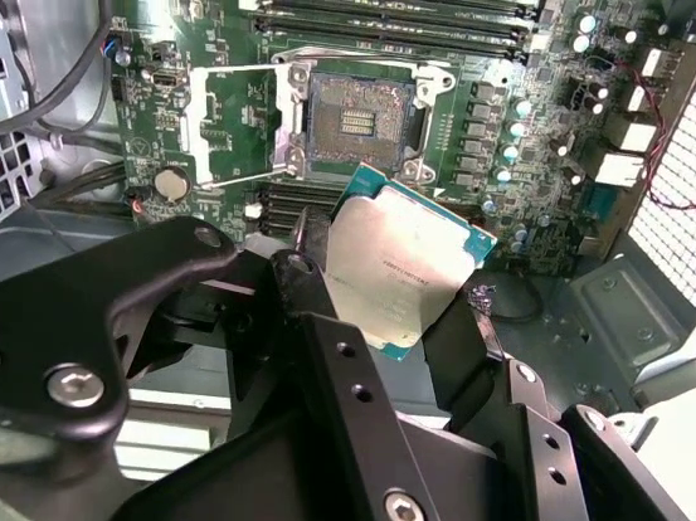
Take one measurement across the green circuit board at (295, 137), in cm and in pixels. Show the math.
Actual size ≈ 28.6 cm
Edges: (122, 137), (597, 137)
Size in the image = 597 − 122 = 475 px
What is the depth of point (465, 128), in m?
0.292
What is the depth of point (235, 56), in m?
0.275
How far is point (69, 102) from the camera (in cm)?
30.4
